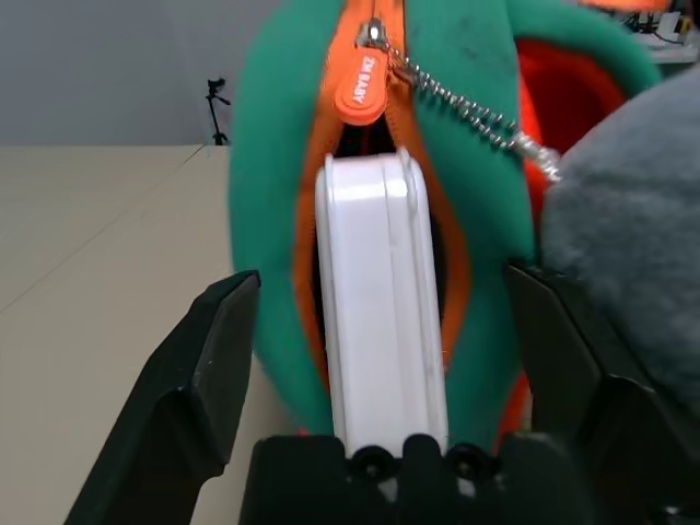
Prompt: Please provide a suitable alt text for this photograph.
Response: A robotic gripper faces a green fabric bag with an orange zipper, from which a smooth white object protrudes.

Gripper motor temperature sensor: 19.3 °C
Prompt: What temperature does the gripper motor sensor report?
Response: The gripper motor sensor reports a temperature of 19.3 °C.

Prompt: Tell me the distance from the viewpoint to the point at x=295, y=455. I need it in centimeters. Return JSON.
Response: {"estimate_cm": 6.4}

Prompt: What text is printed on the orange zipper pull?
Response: The zipper pull bears the text "ZM BABY" in white letters.

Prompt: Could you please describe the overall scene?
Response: The dark jaws of a gripper are positioned in front of a green bag with an orange zipper, and a glossy white object sits in the bag's opening. A fuzzy grey item is visible on the right, and a pale surface extends to the left. A small black tripod stands in the background against a grey wall.

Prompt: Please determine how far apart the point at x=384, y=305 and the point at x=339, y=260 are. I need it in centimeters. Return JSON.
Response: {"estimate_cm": 1.6}

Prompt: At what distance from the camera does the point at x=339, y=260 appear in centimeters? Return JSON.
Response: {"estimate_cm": 11.2}

